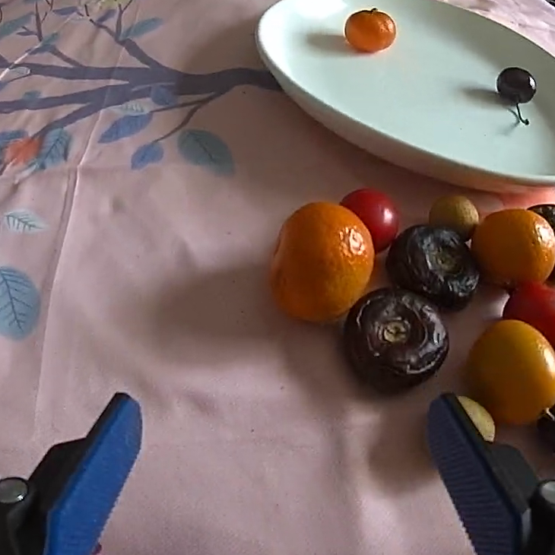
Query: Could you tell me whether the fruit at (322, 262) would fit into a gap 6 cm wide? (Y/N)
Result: Y
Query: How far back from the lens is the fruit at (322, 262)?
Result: 16.3 cm
